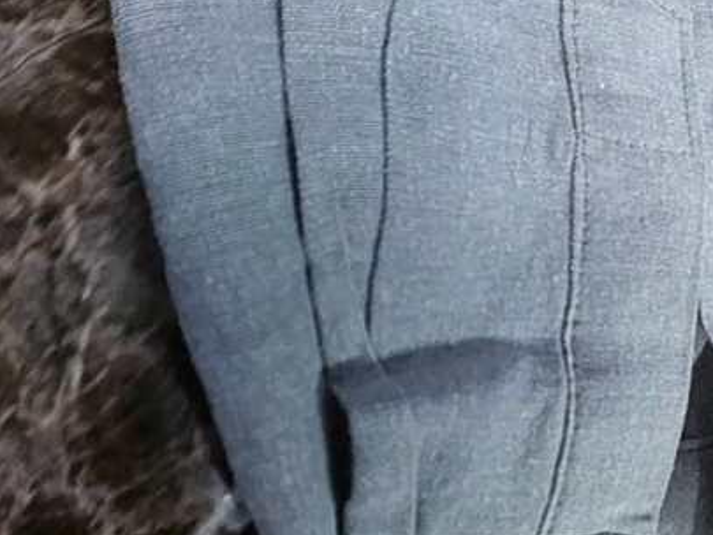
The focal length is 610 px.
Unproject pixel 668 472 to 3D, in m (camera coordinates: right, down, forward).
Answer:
(0.068, 0.042, 0.114)

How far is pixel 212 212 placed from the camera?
72 millimetres

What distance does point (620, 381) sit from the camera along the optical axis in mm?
103

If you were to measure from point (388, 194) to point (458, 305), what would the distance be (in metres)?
0.019

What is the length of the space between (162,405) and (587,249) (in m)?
0.071

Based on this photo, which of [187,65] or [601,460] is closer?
[187,65]

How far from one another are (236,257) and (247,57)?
0.025 metres

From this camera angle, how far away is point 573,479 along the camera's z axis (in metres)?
0.100

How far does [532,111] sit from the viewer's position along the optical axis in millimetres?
89

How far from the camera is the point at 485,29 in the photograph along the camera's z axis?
0.274 feet

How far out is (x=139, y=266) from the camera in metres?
0.071

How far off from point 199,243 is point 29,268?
2.1 centimetres

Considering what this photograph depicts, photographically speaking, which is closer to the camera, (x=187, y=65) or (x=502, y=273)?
(x=187, y=65)

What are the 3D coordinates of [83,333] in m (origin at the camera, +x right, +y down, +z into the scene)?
(-0.033, 0.008, 0.068)

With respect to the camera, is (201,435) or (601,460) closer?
(201,435)

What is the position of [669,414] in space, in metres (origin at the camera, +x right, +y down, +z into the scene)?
(0.065, 0.029, 0.111)

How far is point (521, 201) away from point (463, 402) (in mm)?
31

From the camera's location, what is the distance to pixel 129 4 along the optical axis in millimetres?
64

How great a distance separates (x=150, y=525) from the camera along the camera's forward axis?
0.074 m

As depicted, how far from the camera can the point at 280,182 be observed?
0.075 meters

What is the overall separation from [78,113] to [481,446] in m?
0.073
